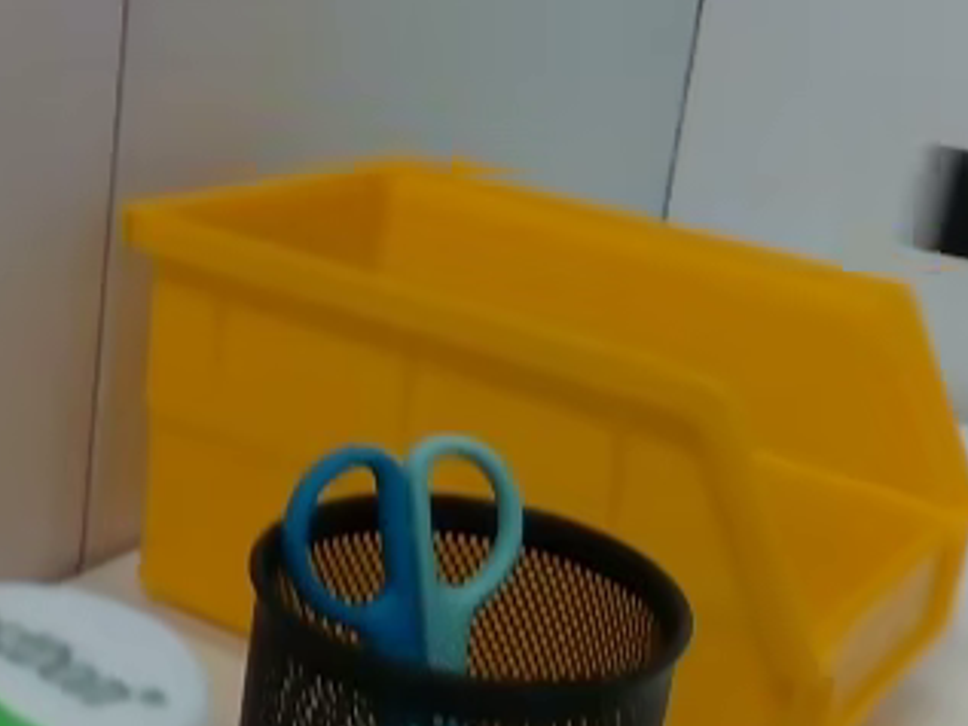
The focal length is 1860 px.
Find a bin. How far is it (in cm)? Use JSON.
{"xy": [728, 404], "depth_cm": 42.4}
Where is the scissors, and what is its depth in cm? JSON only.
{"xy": [413, 623], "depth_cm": 35.1}
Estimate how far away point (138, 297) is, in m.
0.555
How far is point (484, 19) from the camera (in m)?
0.690
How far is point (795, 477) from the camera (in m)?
0.554
